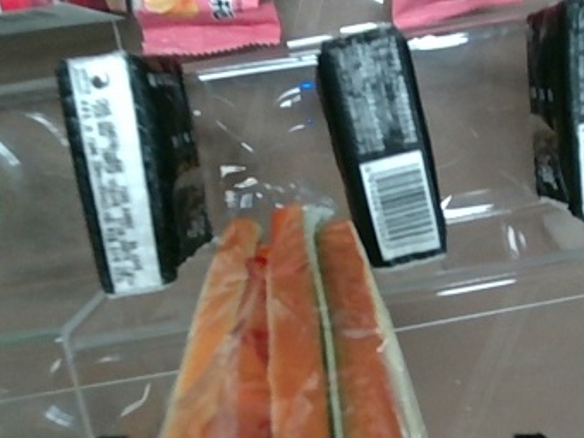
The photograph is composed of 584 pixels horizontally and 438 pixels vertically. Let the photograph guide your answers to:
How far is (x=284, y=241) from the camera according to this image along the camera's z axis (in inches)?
7.39

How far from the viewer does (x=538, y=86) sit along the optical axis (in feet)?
0.738

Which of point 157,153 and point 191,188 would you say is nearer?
point 157,153

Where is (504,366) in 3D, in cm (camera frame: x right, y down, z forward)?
(11.9, 8.3, 36.0)

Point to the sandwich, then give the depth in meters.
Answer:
(285,423), 0.137 meters

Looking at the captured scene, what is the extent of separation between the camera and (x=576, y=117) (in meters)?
0.198

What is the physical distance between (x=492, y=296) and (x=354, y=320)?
218 mm

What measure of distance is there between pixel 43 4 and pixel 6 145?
0.125 meters

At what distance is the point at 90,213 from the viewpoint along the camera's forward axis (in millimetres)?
211

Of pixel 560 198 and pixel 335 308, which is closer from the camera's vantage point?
pixel 335 308

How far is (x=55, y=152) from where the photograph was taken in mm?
337

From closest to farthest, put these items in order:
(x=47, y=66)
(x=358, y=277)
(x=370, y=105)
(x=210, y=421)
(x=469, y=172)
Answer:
(x=210, y=421)
(x=358, y=277)
(x=370, y=105)
(x=469, y=172)
(x=47, y=66)

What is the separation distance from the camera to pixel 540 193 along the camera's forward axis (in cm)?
24.9

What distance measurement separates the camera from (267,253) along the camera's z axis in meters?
0.190

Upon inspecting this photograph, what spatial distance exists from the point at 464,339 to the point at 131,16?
0.778 feet

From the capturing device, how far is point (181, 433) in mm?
142

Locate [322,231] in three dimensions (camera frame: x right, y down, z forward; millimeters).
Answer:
(9, 3, 190)

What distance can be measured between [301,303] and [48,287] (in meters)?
0.228
